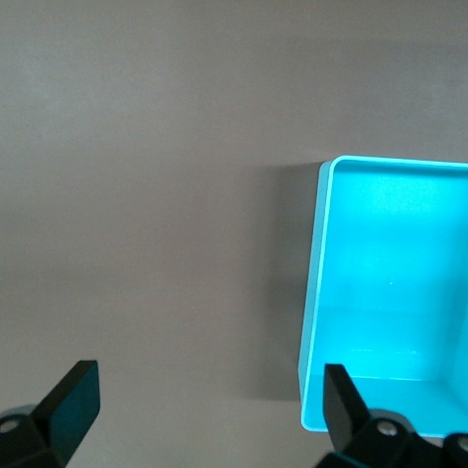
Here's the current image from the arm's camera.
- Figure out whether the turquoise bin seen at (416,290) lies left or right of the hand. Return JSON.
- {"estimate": "right"}
